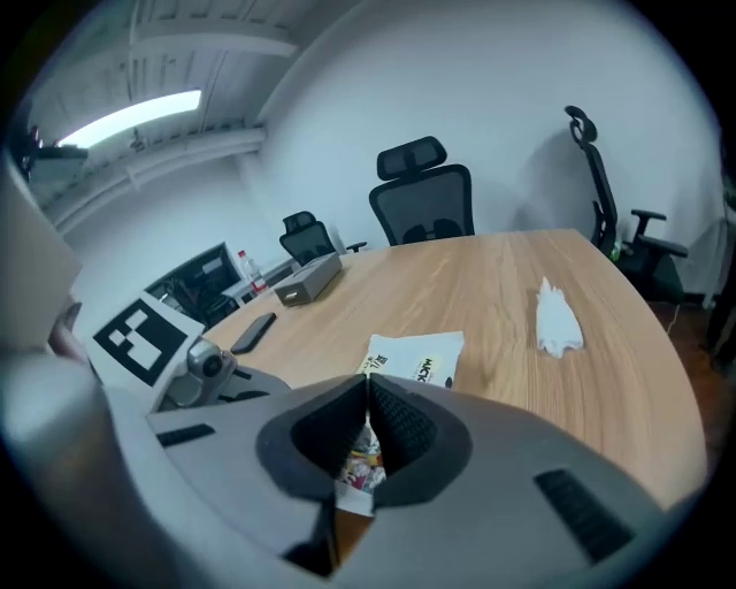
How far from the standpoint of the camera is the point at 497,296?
0.756ft

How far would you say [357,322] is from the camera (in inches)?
12.25

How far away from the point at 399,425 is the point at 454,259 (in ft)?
1.33

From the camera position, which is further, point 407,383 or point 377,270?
point 377,270

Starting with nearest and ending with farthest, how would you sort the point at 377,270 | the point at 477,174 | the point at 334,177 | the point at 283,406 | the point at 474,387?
the point at 283,406
the point at 474,387
the point at 377,270
the point at 477,174
the point at 334,177

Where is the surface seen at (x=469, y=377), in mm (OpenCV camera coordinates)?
(101, 85, 148)

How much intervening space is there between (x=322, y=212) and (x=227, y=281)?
172.1 centimetres

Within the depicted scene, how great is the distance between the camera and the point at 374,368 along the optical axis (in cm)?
16.6

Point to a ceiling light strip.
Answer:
(132, 116)

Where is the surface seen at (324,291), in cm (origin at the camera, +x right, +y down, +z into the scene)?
(-12.8, -0.2, 50.6)

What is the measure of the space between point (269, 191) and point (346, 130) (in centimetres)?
152.5

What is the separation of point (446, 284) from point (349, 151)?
1.59 meters

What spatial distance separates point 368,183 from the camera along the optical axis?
53.94 inches

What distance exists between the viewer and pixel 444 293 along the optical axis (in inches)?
11.43

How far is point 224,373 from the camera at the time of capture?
11.3 cm

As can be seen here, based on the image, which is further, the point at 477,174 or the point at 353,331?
the point at 477,174

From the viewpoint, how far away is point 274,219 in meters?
2.30

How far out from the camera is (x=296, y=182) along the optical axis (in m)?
1.76
